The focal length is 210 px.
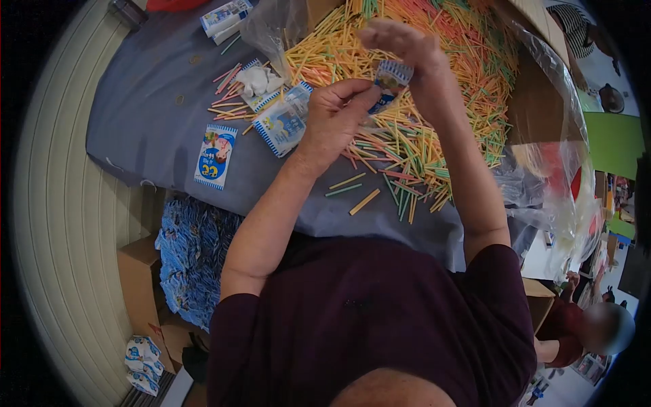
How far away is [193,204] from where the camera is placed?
1.623 ft

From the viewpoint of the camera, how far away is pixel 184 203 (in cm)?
48.6

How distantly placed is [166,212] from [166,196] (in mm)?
118

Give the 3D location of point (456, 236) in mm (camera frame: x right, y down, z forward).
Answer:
(248, 62, 366)

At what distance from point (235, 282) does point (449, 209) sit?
1.269 ft

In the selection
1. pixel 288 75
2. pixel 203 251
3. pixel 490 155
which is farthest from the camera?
pixel 203 251

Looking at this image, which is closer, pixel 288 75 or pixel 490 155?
pixel 288 75

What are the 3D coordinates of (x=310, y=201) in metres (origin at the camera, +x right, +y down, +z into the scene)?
(-0.037, -0.007, 0.337)

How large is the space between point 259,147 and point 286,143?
51mm

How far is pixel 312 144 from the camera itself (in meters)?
0.22

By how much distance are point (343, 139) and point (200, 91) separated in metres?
0.31

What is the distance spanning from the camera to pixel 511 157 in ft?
1.15

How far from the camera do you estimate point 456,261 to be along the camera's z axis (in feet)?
1.22

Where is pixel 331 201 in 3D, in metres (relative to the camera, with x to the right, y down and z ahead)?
(-0.003, -0.007, 0.338)

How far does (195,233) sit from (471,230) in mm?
648

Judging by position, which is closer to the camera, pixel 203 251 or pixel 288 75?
pixel 288 75

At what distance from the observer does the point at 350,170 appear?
33.5cm

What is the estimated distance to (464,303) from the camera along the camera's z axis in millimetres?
175

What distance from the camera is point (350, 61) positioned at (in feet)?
0.96

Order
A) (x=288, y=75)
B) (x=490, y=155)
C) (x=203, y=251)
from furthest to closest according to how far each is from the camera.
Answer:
(x=203, y=251)
(x=490, y=155)
(x=288, y=75)

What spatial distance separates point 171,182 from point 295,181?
10.62 inches

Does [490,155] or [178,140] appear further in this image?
[490,155]

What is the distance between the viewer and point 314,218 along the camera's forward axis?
33.7cm
